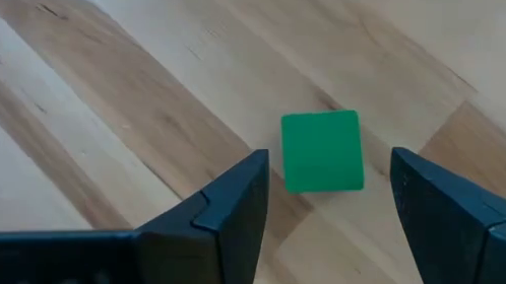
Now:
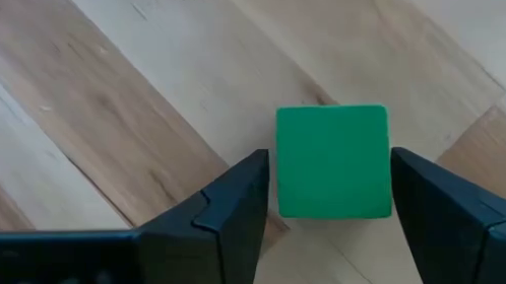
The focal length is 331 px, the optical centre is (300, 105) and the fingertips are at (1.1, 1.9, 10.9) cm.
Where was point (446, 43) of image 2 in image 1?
[425, 56]
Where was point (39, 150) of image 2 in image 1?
[123, 160]
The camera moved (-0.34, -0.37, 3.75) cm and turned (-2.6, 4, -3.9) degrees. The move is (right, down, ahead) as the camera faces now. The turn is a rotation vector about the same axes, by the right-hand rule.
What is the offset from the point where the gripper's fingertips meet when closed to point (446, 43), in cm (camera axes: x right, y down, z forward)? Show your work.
In image 1: (425, 56)
Lens distortion: small
Corrected for the turn = (425, 56) rotated by (2.6, -4, 3.9) degrees = (403, 50)
Shift in x = 403 - 446 = -43 px
Pixels from centre = 403 - 300 = 103 px
Depth = (focal length * move right - pixels from centre * move ahead) / shift = (331 * (-0.34) - 103 * 3.75) / (-43) = (-112.54 - 386.25) / (-43) = -498.79 / (-43) = 11.6 cm
Right of the camera = (x - centre x) * depth / focal length = (446 - 300) * 11.6 / 331 = 5.1 cm
Down from the camera = (y - centre y) * depth / focal length = (43 - 105) * 11.6 / 331 = -2.2 cm
From the fingertips = (right, down, depth) - fingertips = (5.1, -2.2, 11.6) - (1.1, 1.9, 10.9) = (4.0, -4.1, 0.7) cm
If I closed now, would that point be between the fingertips? no
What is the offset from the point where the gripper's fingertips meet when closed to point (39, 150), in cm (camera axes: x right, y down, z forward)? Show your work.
In image 1: (123, 160)
Lens distortion: small
Corrected for the turn = (123, 160) rotated by (2.6, -4, 3.9) degrees = (90, 133)
Shift in x = 90 - 39 = 51 px
Pixels from centre = 90 - 300 = -210 px
Depth = (focal length * move right - pixels from centre * move ahead) / shift = (331 * (-0.34) - (-210) * 3.75) / 51 = (-112.54 - (-787.5)) / 51 = 674.96 / 51 = 13.2 cm
Right of the camera: about -10.6 cm
Down from the camera: about 1.8 cm
From the fingertips = (right, down, depth) - fingertips = (-10.6, 1.8, 13.2) - (1.1, 1.9, 10.9) = (-11.7, -0.1, 2.3) cm
If I closed now, would that point be between the fingertips? no
